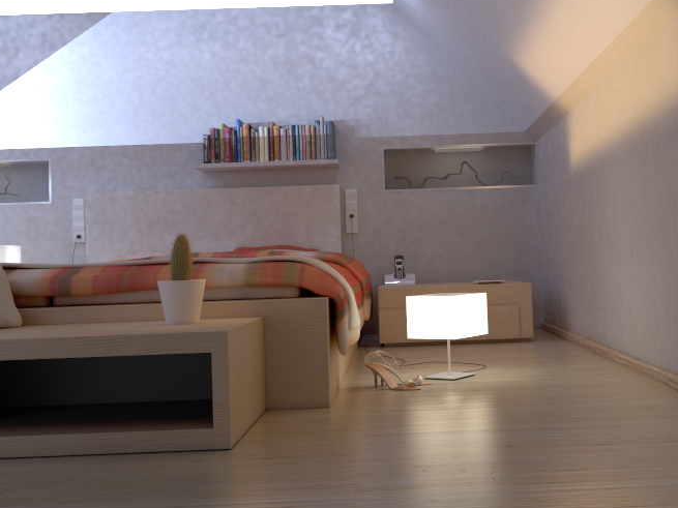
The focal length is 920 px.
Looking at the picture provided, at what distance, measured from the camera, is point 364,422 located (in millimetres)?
2727

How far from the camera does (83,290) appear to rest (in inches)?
125

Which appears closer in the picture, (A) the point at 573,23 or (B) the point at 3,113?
(A) the point at 573,23

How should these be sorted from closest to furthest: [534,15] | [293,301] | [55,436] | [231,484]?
[231,484], [55,436], [293,301], [534,15]

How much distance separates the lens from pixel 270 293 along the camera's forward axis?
320 cm

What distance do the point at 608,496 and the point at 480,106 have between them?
4.54 metres

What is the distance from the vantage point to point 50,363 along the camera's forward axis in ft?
9.88

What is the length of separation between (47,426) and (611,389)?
1.82 meters

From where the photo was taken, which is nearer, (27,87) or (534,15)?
(534,15)

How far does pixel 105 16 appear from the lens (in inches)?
244

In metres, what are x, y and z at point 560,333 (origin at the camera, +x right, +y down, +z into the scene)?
(1.28, 0.46, 5.23)

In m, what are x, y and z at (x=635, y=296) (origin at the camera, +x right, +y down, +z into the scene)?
(1.19, 0.17, 3.61)

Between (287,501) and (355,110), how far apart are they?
4470 mm

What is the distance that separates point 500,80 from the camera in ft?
17.8

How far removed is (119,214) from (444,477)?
4465mm

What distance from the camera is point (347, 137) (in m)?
6.09

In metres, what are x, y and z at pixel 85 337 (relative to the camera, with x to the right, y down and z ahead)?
(-0.65, 0.22, 2.44)

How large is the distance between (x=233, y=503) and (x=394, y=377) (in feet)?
6.40

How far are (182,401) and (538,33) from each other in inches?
93.9

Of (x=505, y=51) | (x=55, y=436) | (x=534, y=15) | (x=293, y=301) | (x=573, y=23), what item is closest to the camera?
(x=55, y=436)

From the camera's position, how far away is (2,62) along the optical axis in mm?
6241

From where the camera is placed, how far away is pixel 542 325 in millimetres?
5871

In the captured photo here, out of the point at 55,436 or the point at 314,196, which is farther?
the point at 314,196
